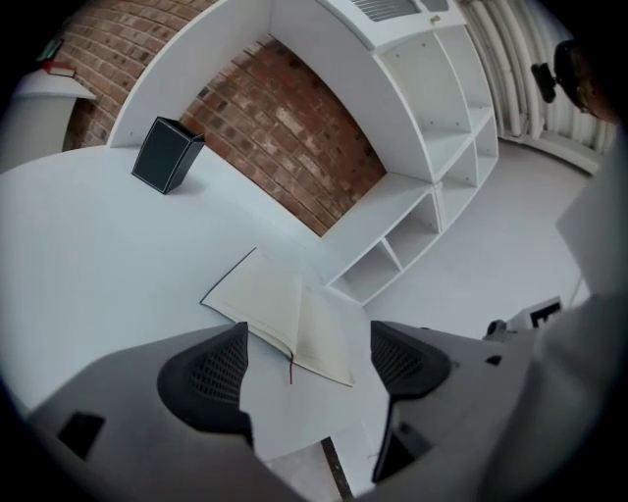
- How far from the camera would you say the thin ribbon marker at 290,370 is, in cm? Answer in a sentence.
- I'd estimate 16.8 centimeters.
- camera to the spot at 360,181 distance pls
Give it in cm. Answer in a sentence.
- I'd estimate 63.7 centimeters.
- Which is farther away in this picture, the spot at 221,143 or the spot at 214,289? Answer in a sentence.
- The spot at 221,143 is further away.
- the depth at the spot at 343,289, in cm? Tell me briefly.
- 58.7 centimeters, roughly.
